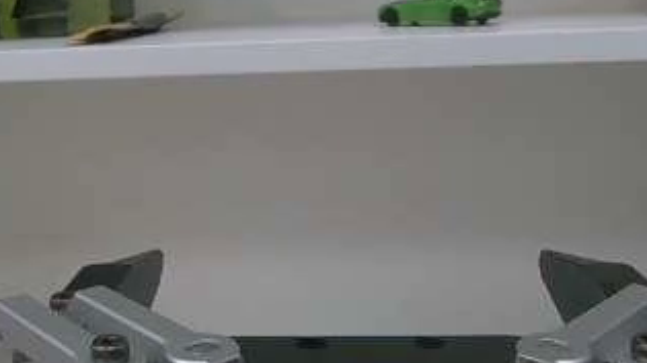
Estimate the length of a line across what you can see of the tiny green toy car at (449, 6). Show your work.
True span: about 7.4 cm
Endpoints: (385, 6), (500, 6)
Apparent span = 500 - 385 = 115 px
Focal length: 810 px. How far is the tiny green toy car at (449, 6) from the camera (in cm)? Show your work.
Depth = focal length * true span / apparent span = 810 * 7.4 / 115 = 52.1 cm
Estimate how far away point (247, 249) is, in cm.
71.8
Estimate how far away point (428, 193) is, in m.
0.698
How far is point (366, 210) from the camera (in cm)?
70.4
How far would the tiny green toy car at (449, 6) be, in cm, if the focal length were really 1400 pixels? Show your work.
Depth = focal length * true span / apparent span = 1400 * 7.4 / 115 = 90.1 cm
